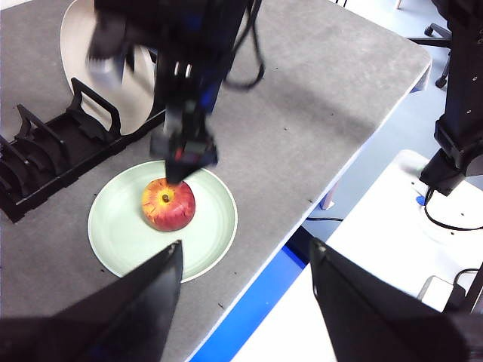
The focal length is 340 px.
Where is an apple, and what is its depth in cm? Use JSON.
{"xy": [168, 204], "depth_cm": 44.2}
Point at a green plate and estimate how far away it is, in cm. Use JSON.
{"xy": [123, 240], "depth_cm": 46.9}
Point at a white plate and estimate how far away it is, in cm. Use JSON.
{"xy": [133, 97], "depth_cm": 52.9}
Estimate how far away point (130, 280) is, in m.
0.096
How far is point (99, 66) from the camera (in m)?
0.303
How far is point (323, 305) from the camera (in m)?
0.116
